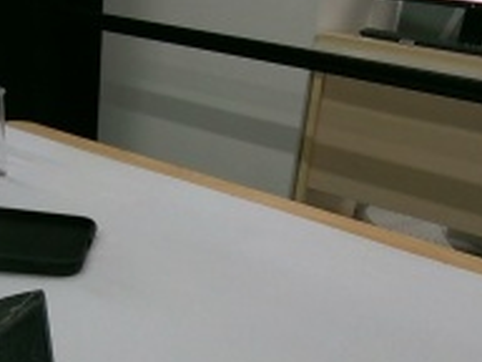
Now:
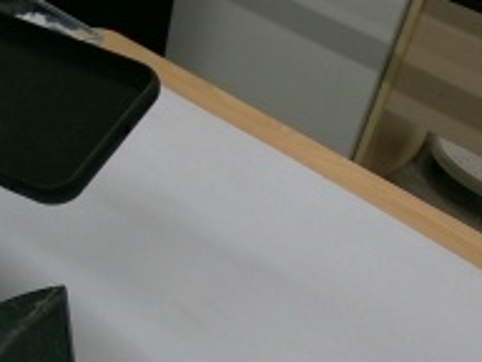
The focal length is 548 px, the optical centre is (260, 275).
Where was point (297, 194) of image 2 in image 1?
[209, 209]
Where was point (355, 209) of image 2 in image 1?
[266, 215]
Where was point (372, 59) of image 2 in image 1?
[287, 144]
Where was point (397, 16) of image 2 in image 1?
[301, 104]
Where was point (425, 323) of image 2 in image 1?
[340, 284]
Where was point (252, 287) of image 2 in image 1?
[167, 272]
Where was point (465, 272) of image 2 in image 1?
[376, 248]
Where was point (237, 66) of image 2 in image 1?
hidden
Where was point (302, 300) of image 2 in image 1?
[217, 278]
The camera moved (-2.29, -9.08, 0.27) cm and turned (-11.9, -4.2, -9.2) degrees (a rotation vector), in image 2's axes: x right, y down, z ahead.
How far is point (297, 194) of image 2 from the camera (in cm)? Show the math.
Match in image 1: (209, 209)
Lens distortion: small
Corrected for the turn = (209, 209) rotated by (11.9, 4.2, 9.2) degrees = (269, 85)
Shift in y = 85 − 194 = -109 px
Pixels from centre = 85 − 275 = -190 px
Depth = (focal length × move down − pixels from centre × move ahead) ÷ shift = (548 × (-9.08) − (-190) × 0.27) ÷ (-109) = (-4975.84 − (-51.3)) ÷ (-109) = -4924.54 ÷ (-109) = 45.2 cm
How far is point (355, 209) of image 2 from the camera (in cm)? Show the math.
Match in image 1: (266, 215)
Lens distortion: small
Corrected for the turn = (266, 215) rotated by (11.9, 4.2, 9.2) degrees = (327, 101)
Shift in y = 101 − 209 = -108 px
Pixels from centre = 101 − 275 = -174 px
Depth = (focal length × move down − pixels from centre × move ahead) ÷ shift = (548 × (-9.08) − (-174) × 0.27) ÷ (-108) = (-4975.84 − (-46.98)) ÷ (-108) = -4928.86 ÷ (-108) = 45.6 cm
